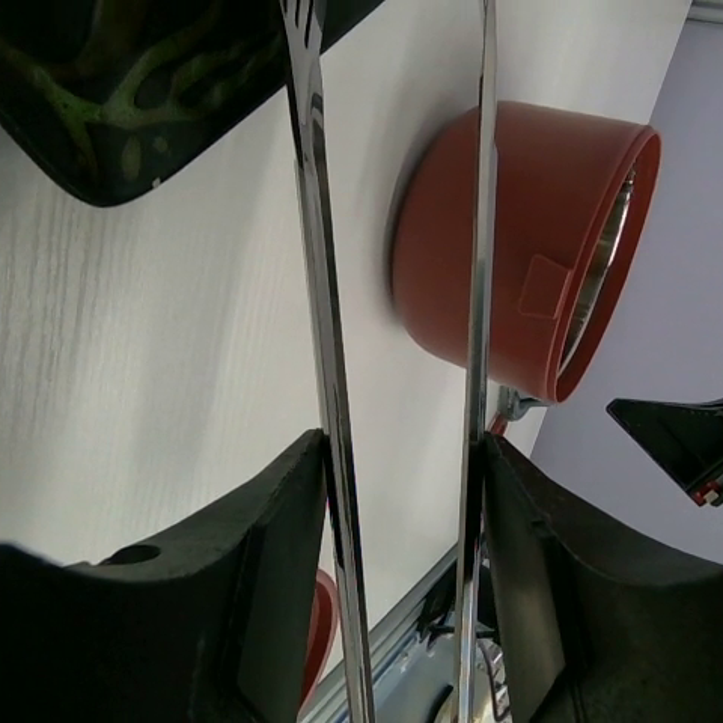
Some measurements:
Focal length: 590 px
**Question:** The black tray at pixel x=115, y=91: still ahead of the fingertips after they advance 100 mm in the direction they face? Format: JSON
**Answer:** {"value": false}

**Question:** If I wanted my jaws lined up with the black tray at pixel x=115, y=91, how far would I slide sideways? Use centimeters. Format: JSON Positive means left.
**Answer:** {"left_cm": 6}

